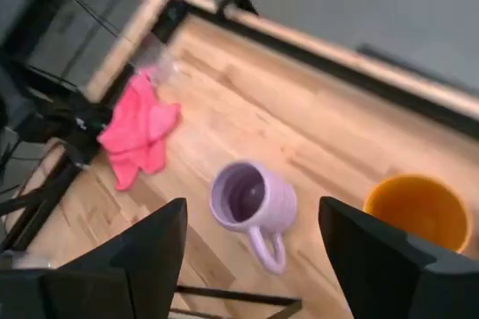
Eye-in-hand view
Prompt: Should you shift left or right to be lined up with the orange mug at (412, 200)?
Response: Right

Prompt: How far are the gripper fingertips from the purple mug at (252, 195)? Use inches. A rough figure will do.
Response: 12 inches

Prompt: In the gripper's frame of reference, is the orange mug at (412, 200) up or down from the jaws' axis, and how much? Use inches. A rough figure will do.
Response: Down 3 inches

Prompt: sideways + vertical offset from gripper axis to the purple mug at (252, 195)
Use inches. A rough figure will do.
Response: Right 1 inch, then down 5 inches

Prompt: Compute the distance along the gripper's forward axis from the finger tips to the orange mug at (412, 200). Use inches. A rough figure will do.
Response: 7 inches

